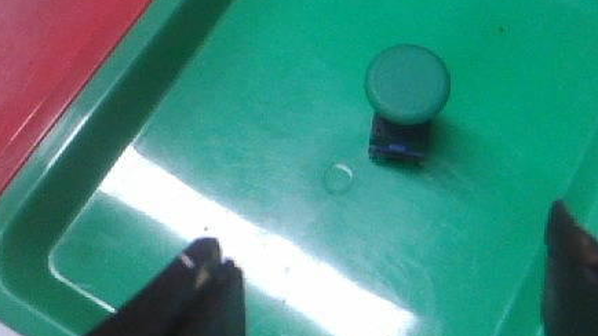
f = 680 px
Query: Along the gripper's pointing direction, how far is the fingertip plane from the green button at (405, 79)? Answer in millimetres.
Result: 181
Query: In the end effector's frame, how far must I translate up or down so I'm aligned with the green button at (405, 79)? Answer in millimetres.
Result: down by 25
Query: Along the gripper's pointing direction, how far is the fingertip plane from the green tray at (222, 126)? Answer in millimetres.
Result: 236
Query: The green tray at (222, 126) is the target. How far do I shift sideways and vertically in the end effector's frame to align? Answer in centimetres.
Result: left by 8.7; down by 7.1
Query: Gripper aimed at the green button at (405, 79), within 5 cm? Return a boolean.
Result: true
